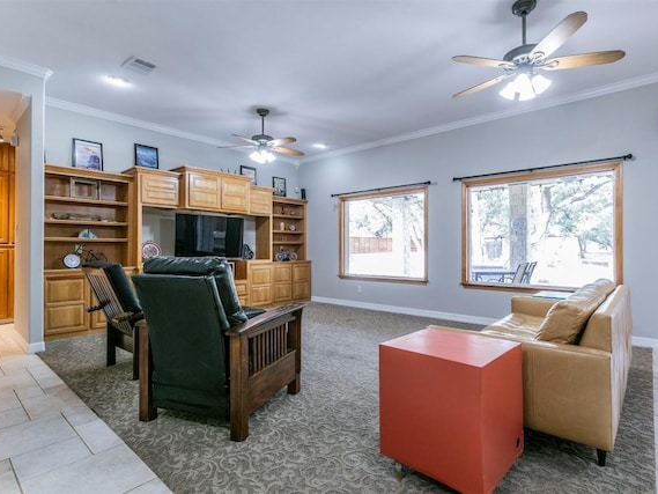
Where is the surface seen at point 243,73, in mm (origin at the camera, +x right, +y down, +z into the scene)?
(-919, -1868, 3824)

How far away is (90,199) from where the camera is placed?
15.5 feet

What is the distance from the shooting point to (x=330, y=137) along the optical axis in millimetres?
6001

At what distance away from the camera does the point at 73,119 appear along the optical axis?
4.81 metres

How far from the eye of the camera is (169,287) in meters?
2.03

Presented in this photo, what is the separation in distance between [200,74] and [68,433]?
345 cm

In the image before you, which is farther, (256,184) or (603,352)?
(256,184)

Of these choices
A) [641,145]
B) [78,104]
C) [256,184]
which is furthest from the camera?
[256,184]

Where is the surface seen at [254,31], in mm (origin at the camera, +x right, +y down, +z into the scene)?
(-642, -1871, 3085)

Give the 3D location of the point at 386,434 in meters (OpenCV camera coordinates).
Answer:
(0.28, 0.90, 1.69)

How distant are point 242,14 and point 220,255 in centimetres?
397

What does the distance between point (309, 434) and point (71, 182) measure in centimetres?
458

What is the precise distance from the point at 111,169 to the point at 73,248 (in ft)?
4.00

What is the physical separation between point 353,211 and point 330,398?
4597mm

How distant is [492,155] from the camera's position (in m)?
4.95

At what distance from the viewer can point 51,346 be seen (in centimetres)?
398

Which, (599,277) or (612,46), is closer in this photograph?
(612,46)

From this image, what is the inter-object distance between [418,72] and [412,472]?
143 inches

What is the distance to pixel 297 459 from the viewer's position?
1853 mm

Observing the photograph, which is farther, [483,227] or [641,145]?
[483,227]

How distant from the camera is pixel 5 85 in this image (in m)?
3.62

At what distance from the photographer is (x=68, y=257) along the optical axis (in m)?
4.60

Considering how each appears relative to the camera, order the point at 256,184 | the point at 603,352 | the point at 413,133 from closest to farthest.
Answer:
the point at 603,352 < the point at 413,133 < the point at 256,184
